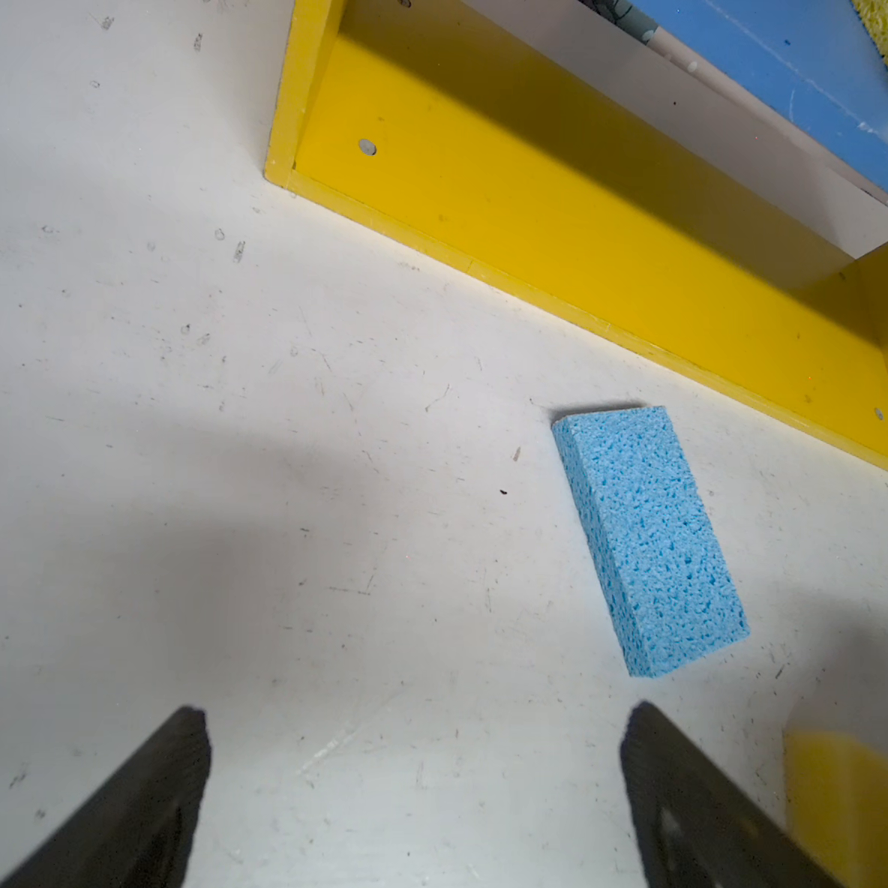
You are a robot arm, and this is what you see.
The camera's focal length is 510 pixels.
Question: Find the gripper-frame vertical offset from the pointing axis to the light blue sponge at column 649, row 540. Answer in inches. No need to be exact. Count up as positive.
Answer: -3

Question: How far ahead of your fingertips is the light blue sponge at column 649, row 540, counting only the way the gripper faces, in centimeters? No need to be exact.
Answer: 14

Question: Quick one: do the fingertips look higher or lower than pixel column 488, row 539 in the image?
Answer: lower

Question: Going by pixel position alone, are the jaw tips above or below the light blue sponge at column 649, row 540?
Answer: below

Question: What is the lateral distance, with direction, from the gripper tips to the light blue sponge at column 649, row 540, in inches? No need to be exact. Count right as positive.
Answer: 5

